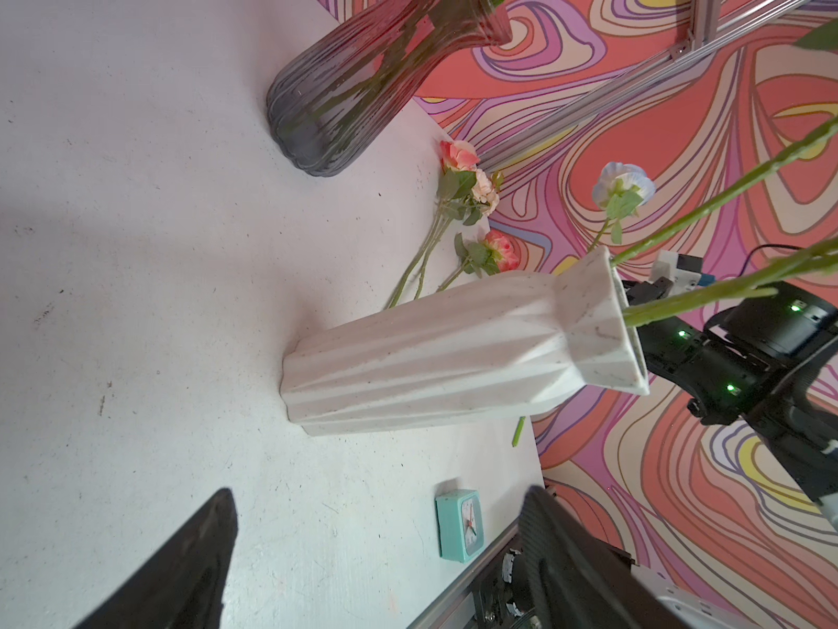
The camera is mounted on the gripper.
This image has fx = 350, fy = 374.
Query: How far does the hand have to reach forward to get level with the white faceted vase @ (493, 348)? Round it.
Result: Close to 9 cm.
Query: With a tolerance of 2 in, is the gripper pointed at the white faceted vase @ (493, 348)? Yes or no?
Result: no
